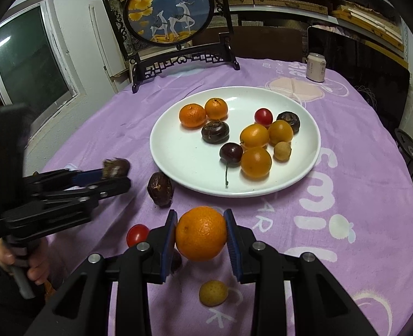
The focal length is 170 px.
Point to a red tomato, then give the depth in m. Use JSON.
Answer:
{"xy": [136, 234], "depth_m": 0.155}

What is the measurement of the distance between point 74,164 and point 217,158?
313mm

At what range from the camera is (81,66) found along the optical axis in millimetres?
881

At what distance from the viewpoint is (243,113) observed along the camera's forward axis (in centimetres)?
29.8

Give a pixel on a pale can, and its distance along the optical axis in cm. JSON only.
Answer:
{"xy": [317, 67], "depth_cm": 36.5}

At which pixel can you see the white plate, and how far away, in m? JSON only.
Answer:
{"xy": [177, 162], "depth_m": 0.234}

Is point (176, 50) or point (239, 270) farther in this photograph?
point (176, 50)

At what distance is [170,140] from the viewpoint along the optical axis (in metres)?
0.267

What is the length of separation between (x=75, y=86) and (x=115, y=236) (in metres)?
1.448

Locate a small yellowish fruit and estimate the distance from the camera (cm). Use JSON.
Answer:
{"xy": [212, 293], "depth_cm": 11.4}

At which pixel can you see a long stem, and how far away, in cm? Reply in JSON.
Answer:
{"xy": [231, 154], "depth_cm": 20.7}

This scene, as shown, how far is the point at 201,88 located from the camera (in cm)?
42.0

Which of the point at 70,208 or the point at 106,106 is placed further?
the point at 106,106

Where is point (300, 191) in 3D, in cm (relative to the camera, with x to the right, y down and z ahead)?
(11.6, 2.9, 18.3)

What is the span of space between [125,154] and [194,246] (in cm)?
23.7

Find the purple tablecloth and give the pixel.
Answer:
(355,146)

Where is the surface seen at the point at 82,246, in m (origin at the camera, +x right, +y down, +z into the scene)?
(-0.169, 0.107, 0.167)

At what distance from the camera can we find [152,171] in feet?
0.789

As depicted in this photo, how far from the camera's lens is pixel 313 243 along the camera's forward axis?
140 millimetres

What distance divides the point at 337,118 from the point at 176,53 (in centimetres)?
54.6

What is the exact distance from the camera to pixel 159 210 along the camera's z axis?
0.199 m

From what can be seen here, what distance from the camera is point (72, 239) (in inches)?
6.87

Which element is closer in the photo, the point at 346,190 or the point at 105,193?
the point at 105,193
